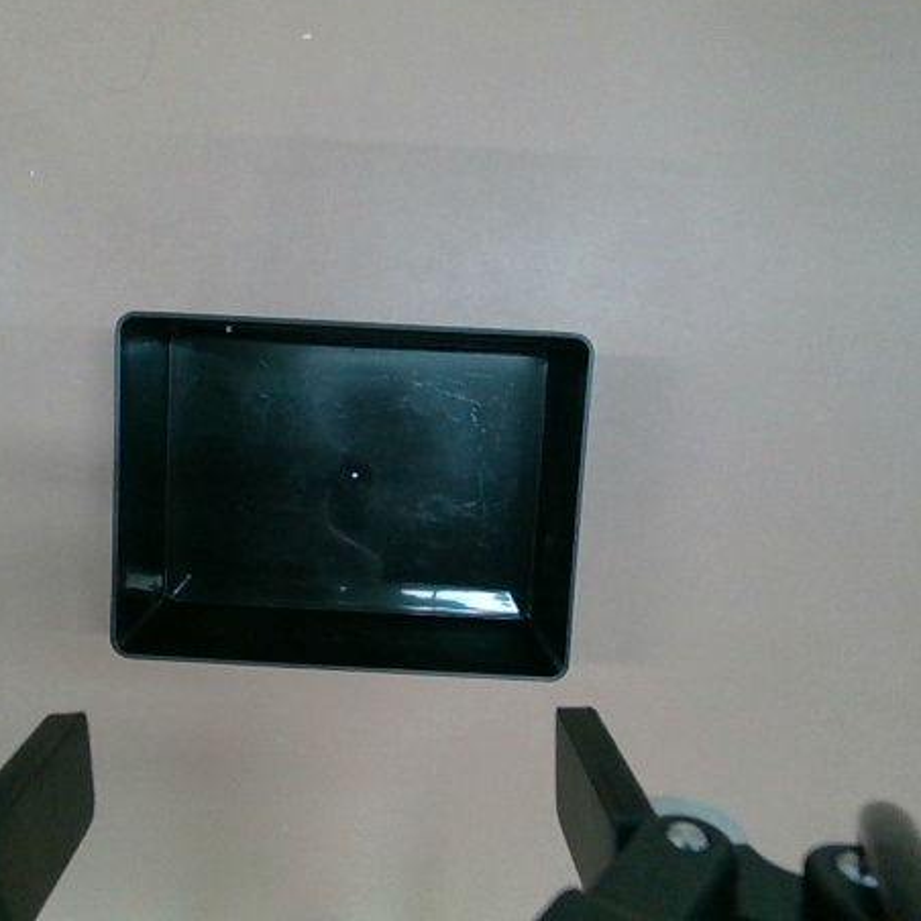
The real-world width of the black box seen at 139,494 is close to thirty-three centimetres.
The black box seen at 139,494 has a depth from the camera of fifty-nine centimetres.
